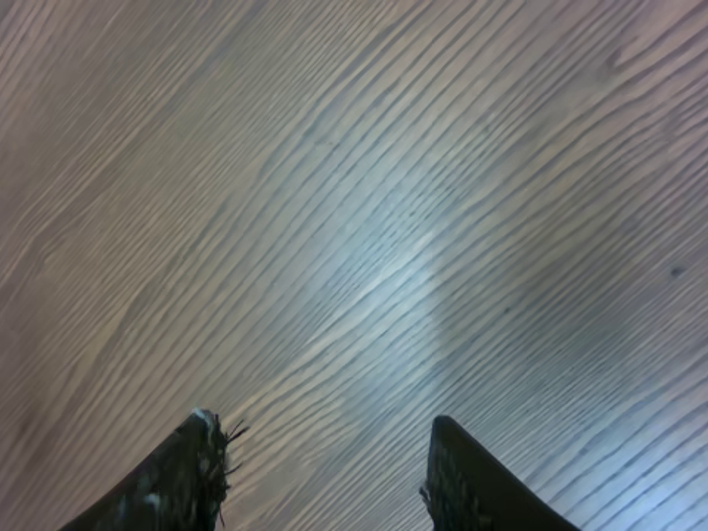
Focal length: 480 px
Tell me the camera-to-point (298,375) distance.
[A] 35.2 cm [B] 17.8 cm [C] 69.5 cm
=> A
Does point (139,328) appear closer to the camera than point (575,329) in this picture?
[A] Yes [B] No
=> B
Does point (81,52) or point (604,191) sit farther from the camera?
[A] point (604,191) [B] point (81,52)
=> B
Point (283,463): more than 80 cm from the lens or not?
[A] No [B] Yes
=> A
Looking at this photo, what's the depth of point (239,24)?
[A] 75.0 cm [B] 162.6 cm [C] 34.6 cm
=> C
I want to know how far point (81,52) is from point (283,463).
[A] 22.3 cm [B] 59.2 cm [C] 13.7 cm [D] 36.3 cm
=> D
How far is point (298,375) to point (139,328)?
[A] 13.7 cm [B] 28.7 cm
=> A
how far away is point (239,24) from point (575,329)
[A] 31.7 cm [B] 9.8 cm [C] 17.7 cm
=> A
